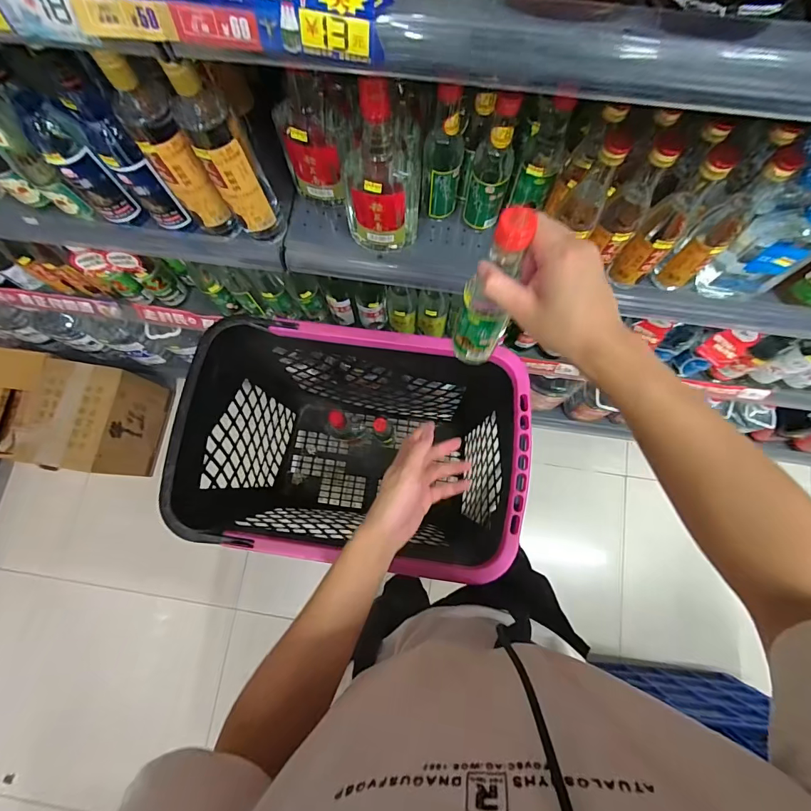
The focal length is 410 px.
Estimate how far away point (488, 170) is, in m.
0.51
